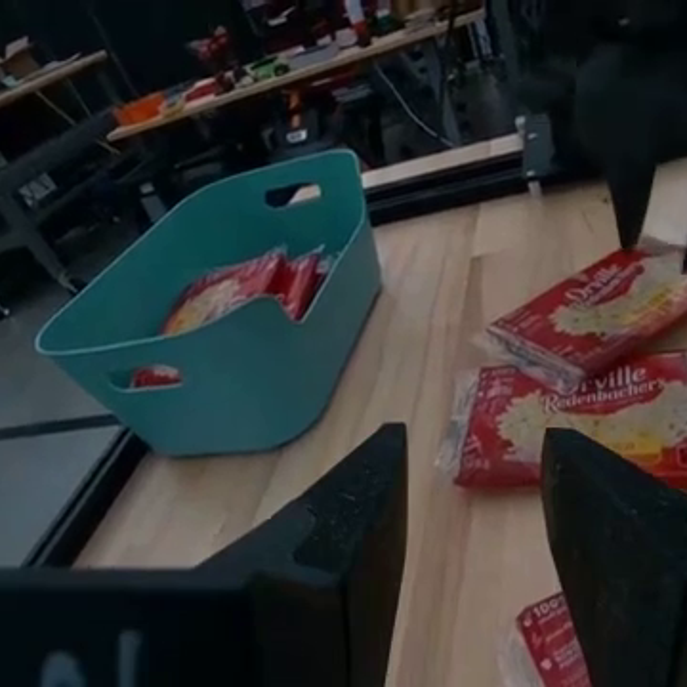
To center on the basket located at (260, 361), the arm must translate left.
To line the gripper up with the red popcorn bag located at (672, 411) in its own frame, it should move 12 cm right and 9 cm down.
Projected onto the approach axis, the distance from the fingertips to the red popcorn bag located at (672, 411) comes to 21 cm.
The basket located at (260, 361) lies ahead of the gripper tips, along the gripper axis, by 27 cm.
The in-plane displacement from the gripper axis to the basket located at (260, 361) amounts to 12 cm left and 9 cm down.
